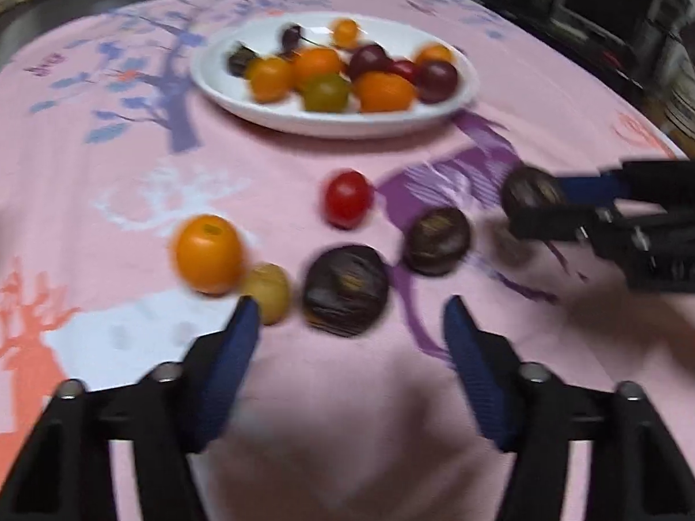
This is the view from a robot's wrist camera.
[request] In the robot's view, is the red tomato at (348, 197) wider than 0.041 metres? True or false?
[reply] False.
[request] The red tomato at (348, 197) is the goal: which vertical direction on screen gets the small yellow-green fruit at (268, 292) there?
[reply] Up.
